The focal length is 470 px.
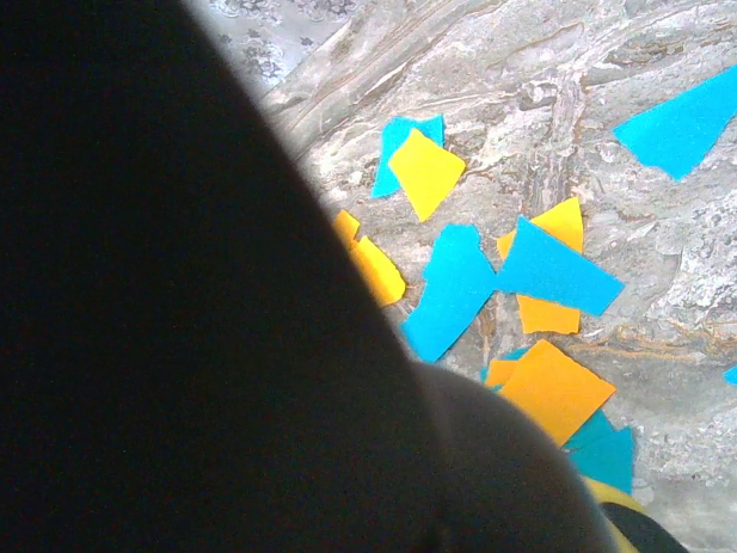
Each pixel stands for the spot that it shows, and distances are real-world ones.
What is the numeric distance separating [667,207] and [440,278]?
0.459 feet

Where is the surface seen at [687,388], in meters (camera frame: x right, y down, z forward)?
(0.146, 0.052, 0.211)

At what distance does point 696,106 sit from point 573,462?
193mm

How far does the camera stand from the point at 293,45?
50.8 cm

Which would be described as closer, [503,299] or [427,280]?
[503,299]

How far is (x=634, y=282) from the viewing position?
23.7cm

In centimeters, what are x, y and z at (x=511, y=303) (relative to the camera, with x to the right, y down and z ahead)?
(8.7, 1.7, 28.2)

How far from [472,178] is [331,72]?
0.239 metres

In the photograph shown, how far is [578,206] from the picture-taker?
267mm

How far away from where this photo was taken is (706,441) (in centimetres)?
20.2

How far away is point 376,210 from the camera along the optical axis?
1.258 ft

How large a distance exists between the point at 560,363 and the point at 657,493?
72mm

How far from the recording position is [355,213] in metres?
0.402

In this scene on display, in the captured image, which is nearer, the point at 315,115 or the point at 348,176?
the point at 348,176

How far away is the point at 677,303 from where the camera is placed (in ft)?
0.727

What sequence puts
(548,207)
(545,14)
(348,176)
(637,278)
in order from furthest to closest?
(348,176), (545,14), (548,207), (637,278)

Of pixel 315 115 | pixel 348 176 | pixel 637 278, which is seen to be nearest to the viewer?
pixel 637 278

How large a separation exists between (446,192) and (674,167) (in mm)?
142

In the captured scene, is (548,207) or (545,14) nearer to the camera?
(548,207)

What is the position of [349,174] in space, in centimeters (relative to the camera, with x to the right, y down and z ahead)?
(-1.7, -9.1, 42.0)

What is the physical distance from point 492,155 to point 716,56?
12.7 centimetres

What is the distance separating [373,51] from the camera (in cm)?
44.0

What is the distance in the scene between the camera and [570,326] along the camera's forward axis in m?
0.253
